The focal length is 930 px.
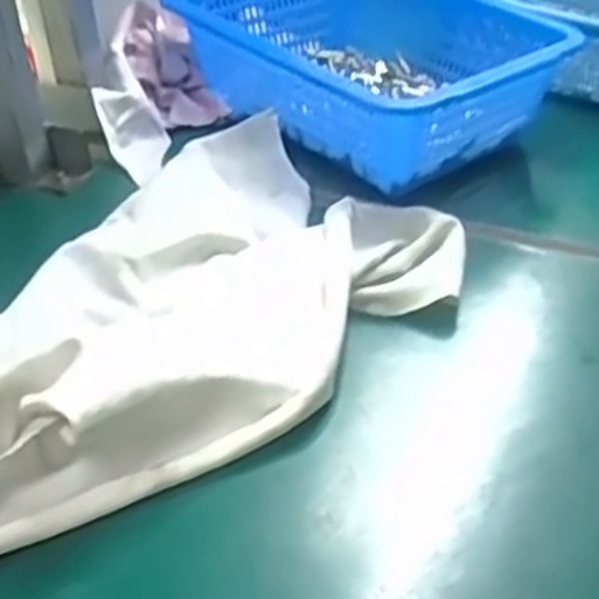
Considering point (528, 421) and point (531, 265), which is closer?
point (528, 421)

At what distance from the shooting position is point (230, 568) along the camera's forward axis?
484 mm

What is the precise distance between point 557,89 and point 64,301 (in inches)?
20.19

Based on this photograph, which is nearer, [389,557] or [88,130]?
[389,557]

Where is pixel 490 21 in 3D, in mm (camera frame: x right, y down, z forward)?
(163, -235, 799)

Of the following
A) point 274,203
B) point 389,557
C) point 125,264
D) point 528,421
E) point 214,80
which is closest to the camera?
point 389,557

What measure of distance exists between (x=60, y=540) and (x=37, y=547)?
0.012 m

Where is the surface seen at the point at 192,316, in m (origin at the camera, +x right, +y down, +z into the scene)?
(-0.067, 0.011, 0.595)

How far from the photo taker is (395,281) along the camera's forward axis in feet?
2.038

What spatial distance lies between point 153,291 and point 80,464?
0.138m

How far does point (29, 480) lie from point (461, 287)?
1.035 ft

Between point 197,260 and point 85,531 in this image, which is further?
point 197,260

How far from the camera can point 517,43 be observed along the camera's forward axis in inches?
30.81

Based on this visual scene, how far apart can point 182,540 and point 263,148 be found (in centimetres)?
36.1

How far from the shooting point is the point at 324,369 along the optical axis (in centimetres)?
55.1

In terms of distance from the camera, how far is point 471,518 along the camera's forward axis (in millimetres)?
484

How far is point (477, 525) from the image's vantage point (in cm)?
48.0

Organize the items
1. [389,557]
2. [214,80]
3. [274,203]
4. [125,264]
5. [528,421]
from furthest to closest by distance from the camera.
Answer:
[214,80] > [274,203] > [125,264] > [528,421] > [389,557]

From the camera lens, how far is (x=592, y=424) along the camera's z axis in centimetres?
52.3

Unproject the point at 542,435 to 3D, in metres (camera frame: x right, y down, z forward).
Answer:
(0.139, 0.078, 0.518)

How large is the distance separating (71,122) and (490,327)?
0.379m

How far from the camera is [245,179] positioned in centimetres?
72.5

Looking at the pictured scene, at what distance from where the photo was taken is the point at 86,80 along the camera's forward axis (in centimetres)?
79.8
